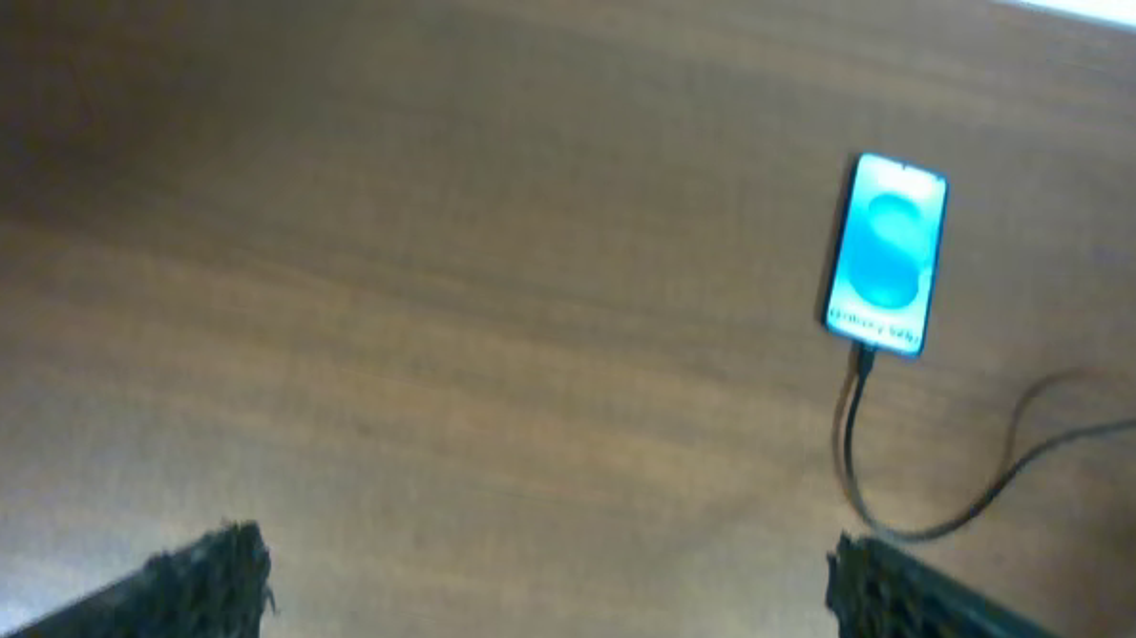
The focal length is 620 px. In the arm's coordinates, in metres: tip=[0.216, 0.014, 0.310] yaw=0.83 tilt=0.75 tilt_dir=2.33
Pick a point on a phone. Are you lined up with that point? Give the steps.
Phone: at (877, 304)
Spot straight below the gripper: (520, 540)
Error right in the picture ~ 0.263 m
Error up in the picture ~ 0.172 m
Picture right, in the arm's axes = (cos(yaw), sin(yaw)) = (cos(0.83), sin(0.83)) = (0.675, 0.738)
Picture up, in the arm's axes = (-sin(yaw), cos(yaw)) = (-0.738, 0.675)
Move = error right * picture right + error up * picture up = 0.263 * (0.675, 0.738) + 0.172 * (-0.738, 0.675) = (0.051, 0.310) m
Target = tip + move = (0.216, 0.014) + (0.051, 0.310) = (0.267, 0.324) m
Distance to move = sqrt(0.051**2 + 0.310**2) = 0.314 m
Lined up (within 0.02 m)? 0.314 >= 0.02, so no
